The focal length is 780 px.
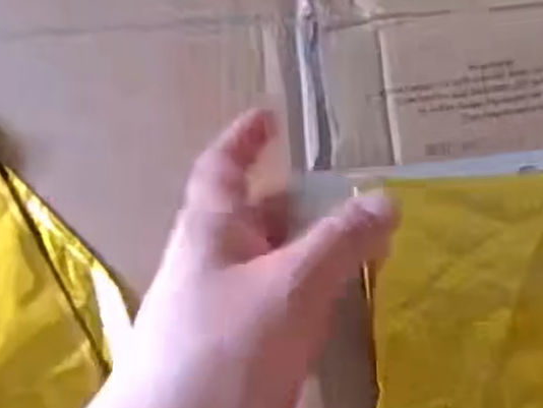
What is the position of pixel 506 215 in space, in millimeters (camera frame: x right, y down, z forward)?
(91, 4, 292)

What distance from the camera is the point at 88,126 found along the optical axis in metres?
0.371

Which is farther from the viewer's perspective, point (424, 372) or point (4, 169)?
point (4, 169)

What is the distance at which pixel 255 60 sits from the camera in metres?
0.385

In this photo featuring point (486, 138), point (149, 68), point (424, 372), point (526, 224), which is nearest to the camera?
point (424, 372)

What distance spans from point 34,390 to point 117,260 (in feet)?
0.197

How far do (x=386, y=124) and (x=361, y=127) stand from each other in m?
0.012

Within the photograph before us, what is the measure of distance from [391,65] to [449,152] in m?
0.055

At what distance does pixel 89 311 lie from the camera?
13.20 inches

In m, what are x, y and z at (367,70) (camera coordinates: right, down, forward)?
(0.047, -0.065, 0.376)

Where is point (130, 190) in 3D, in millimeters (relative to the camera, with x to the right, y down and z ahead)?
(-62, -6, 357)

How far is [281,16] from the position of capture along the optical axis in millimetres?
396

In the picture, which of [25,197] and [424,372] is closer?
[424,372]

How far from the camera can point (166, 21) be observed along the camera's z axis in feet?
1.317

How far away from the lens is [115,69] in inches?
15.17

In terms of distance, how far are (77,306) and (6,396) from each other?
0.043 m

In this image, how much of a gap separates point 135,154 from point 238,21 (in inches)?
3.51

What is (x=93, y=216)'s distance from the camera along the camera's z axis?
0.354 m

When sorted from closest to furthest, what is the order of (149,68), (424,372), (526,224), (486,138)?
(424,372) < (526,224) < (486,138) < (149,68)

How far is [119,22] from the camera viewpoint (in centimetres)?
40.3

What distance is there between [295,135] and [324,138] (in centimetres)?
1.4

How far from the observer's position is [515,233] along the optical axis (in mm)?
287
